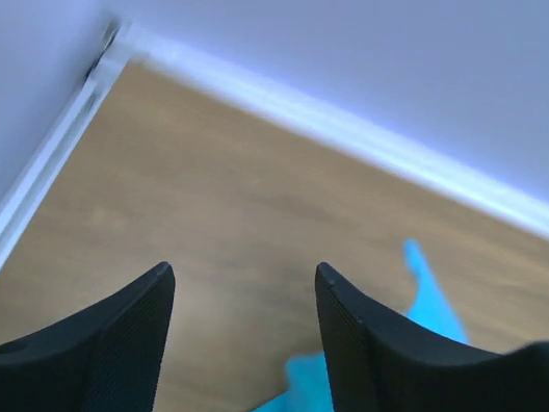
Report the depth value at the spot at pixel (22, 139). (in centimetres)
34.2 cm
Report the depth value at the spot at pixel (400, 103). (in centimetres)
38.8 cm
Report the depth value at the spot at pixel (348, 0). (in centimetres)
31.3 cm
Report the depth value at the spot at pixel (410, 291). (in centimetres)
35.0 cm
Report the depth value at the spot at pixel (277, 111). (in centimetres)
37.9 cm
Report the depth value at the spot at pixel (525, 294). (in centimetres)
37.2 cm
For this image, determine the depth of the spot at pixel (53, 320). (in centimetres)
28.7 cm
